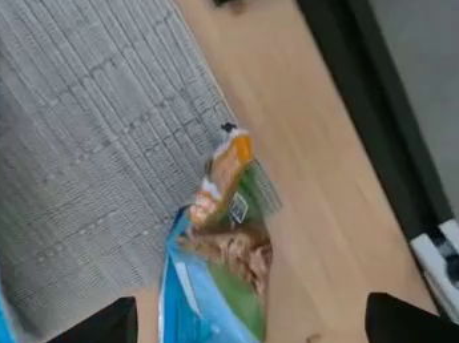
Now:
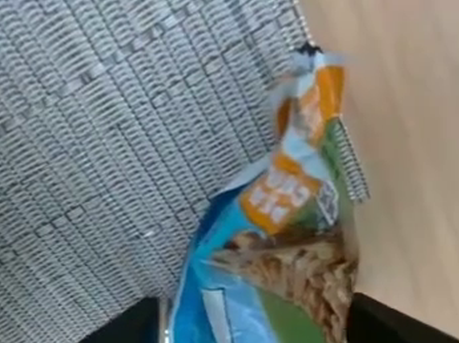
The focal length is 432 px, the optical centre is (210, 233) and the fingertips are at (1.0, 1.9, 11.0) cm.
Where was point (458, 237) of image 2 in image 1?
[346, 232]
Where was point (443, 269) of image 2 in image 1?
[340, 253]
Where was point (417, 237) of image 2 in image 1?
[319, 233]
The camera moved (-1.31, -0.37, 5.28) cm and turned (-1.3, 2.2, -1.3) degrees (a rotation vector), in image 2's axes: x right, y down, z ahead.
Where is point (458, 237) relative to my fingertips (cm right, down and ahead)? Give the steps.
Match in image 1: (346, 232)
Lens distortion: small
With the camera's turn undone = (346, 232) rotated by (1.3, -2.2, 1.3) degrees = (328, 225)
Parallax in x = 328 − 458 = -130 px
Pixels from centre = 328 − 210 = 118 px
Depth = (focal length × move right − pixels from centre × move ahead) / parallax = (432 × (-1.31) − 118 × 5.28) / (-130) = (-565.92 − 623.04) / (-130) = -1188.96 / (-130) = 9.1 cm
Right of the camera = (x − centre x) × depth / focal length = (458 − 210) × 9.1 / 432 = 5.2 cm
Down from the camera = (y − centre y) × depth / focal length = (237 − 233) × 9.1 / 432 = 0.1 cm
Offset = (right, down, depth) − fingertips = (5.2, 0.1, 9.1) − (1.0, 1.9, 11.0) = (4.2, -1.8, -1.9) cm
Would the fingertips close on that exact spot? no
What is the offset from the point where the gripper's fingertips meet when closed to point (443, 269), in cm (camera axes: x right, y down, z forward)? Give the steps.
Match in image 1: (340, 253)
Lens distortion: small
With the camera's turn undone = (340, 253) rotated by (1.3, -2.2, 1.3) degrees = (322, 246)
Parallax in x = 322 − 443 = -121 px
Pixels from centre = 322 − 210 = 112 px
Depth = (focal length × move right − pixels from centre × move ahead) / parallax = (432 × (-1.31) − 112 × 5.28) / (-121) = (-565.92 − 591.36) / (-121) = -1157.28 / (-121) = 9.6 cm
Right of the camera = (x − centre x) × depth / focal length = (443 − 210) × 9.6 / 432 = 5.2 cm
Down from the camera = (y − centre y) × depth / focal length = (269 − 233) × 9.6 / 432 = 0.8 cm
Offset = (right, down, depth) − fingertips = (5.2, 0.8, 9.6) − (1.0, 1.9, 11.0) = (4.2, -1.1, -1.4) cm
Would the fingertips close on that exact spot? maybe
